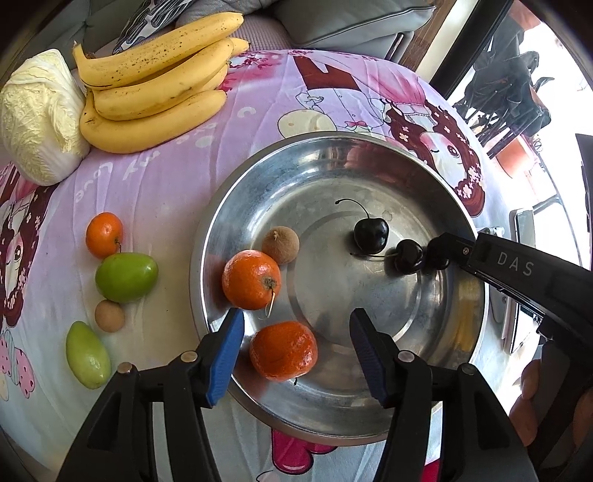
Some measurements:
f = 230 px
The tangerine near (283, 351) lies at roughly 4.5 inches from the camera.
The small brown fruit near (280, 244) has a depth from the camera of 5.6 inches.
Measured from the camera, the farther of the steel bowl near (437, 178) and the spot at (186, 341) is the steel bowl near (437, 178).
